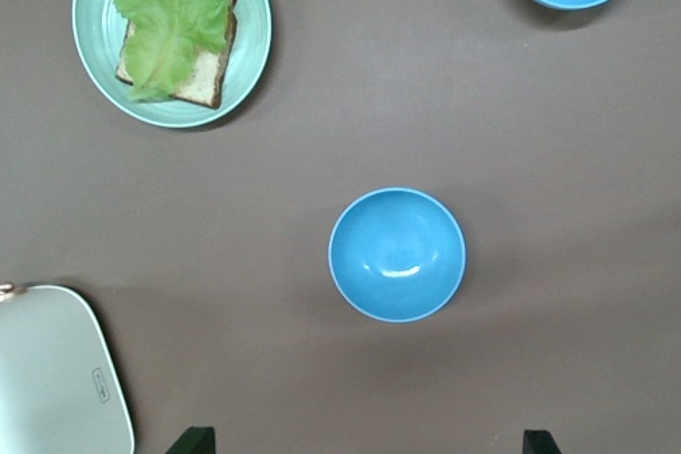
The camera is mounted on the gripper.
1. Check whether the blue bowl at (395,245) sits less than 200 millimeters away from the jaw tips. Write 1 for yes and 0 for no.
0
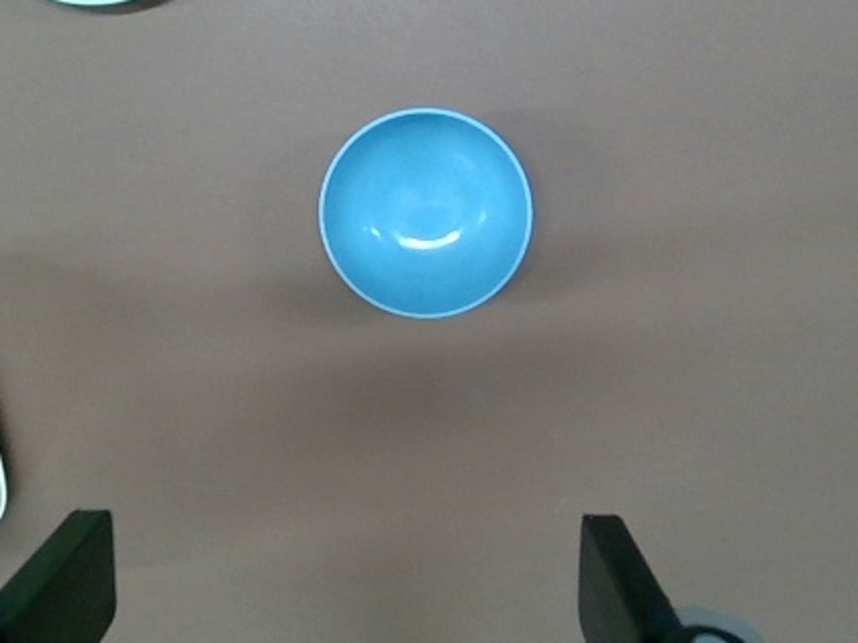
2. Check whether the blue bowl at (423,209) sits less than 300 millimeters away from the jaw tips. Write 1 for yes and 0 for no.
0
